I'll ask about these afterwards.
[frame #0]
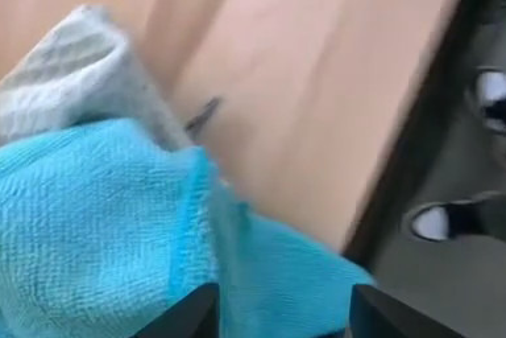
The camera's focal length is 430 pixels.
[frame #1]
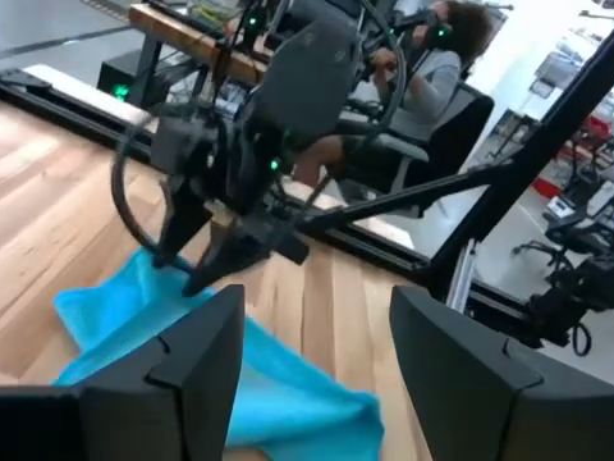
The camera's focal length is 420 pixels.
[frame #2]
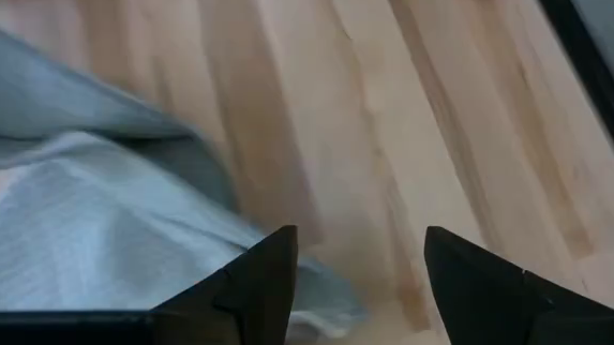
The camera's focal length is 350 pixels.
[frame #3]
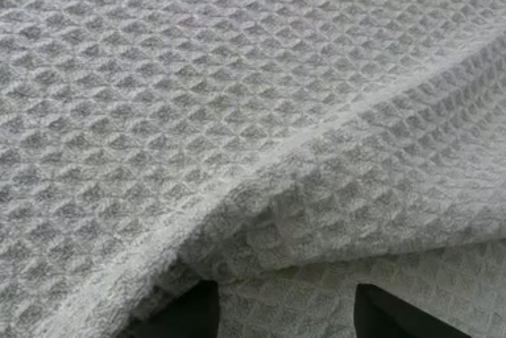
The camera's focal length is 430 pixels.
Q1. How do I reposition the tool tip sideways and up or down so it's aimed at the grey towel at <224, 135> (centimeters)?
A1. Left 1.9cm / up 3.9cm

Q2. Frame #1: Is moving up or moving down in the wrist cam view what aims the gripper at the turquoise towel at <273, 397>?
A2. Down

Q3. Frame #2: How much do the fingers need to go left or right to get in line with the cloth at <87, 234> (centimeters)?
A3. Left 15.9cm

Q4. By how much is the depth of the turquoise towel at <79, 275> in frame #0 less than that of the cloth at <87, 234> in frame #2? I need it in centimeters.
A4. 8.3cm

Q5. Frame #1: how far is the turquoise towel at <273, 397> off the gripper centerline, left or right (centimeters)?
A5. Left 2.4cm

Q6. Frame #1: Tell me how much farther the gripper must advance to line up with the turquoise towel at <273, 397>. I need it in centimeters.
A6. 21.0cm

